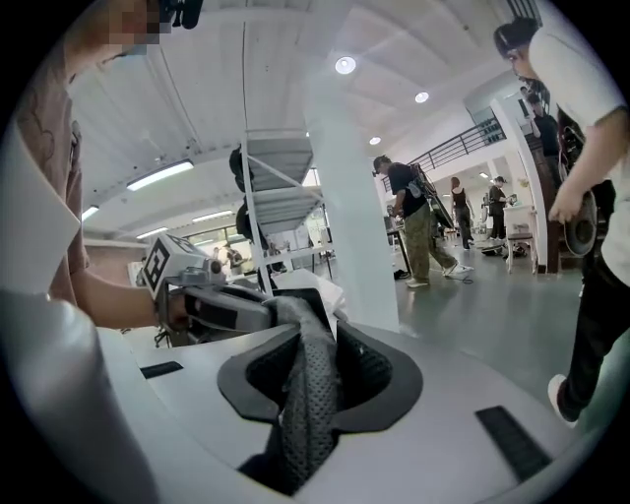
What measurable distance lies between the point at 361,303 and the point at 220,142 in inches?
107.17

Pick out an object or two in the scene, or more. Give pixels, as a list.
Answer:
- mesh band [305,404]

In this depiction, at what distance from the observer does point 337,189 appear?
2.401 ft

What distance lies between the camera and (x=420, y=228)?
1542mm

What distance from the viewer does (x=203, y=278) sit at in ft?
0.507

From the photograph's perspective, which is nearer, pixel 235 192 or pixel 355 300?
pixel 355 300

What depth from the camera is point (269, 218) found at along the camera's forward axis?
1487 mm

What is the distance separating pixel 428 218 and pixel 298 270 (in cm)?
216.9

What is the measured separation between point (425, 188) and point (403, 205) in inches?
12.86

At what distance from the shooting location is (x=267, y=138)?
2.757 ft

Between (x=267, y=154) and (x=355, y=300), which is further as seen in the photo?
(x=267, y=154)

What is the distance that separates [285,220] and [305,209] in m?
0.387

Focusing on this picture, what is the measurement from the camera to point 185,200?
9.691 ft

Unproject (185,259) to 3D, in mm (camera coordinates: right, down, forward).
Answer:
(-165, 11, 144)

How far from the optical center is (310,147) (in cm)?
107.7

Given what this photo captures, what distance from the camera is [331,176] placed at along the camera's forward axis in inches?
29.51

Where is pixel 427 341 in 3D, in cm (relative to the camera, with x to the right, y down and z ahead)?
(73.5, 62.6, 79.6)

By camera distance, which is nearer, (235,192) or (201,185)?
(201,185)
